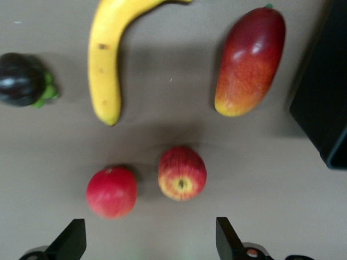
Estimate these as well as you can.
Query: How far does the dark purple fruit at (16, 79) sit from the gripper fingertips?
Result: 21.8 cm
